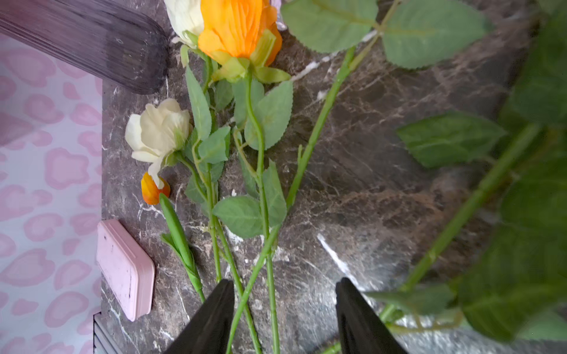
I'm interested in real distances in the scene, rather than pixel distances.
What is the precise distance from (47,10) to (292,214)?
0.33 m

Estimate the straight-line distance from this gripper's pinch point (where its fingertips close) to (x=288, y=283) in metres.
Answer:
0.09

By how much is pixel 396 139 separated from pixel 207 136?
0.15m

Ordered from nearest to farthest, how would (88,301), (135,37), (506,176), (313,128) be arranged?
(506,176) < (313,128) < (135,37) < (88,301)

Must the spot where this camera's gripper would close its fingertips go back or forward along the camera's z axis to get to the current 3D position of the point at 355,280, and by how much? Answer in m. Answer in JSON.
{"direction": "forward", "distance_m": 0.047}

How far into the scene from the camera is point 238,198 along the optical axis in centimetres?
15.8

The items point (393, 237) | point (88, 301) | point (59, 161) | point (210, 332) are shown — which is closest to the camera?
point (210, 332)

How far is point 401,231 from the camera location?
126 millimetres

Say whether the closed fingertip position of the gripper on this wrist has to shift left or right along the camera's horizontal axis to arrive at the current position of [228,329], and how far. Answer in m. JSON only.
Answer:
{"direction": "left", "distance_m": 0.025}

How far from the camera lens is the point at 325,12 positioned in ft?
0.33

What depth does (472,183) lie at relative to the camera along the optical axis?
0.11m

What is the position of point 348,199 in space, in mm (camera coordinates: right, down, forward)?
(49, 15, 145)

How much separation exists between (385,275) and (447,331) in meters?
0.04

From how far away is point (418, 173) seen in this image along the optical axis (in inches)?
4.75

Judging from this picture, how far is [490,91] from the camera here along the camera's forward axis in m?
0.10

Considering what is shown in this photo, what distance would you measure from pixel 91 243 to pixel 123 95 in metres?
0.37

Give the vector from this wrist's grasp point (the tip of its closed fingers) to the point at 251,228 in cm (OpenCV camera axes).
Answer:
(-2.4, -1.3, 6.0)

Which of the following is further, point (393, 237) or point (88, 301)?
point (88, 301)

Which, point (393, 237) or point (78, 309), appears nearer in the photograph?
point (393, 237)

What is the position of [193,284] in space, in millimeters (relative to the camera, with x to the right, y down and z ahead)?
(-108, 123, 243)

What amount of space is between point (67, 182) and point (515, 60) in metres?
0.74

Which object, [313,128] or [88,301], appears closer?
[313,128]

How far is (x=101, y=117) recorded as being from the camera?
525mm

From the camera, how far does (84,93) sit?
49.6cm

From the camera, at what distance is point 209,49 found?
0.16 meters

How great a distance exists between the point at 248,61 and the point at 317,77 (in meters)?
0.06

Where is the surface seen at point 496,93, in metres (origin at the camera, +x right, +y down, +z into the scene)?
(0.111, -0.040, 0.102)
